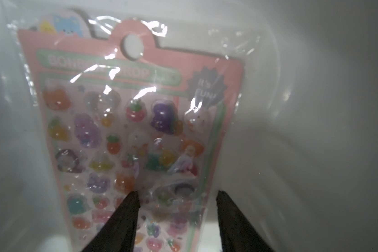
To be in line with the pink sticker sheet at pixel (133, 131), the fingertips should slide 2.6 cm to the left.
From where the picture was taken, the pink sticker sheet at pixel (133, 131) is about 8.5 cm away.
